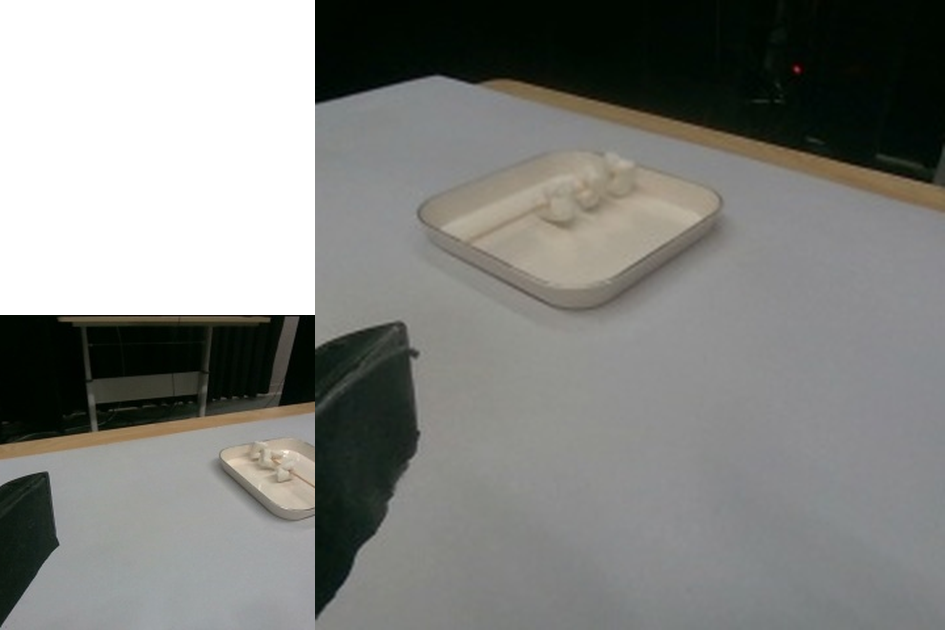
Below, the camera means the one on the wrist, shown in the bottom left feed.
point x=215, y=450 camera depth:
439 mm.
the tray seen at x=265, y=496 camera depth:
307 mm.
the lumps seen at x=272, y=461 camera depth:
391 mm.
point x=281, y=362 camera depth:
2511 mm.
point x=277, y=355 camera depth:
2454 mm.
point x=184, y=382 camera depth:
1890 mm.
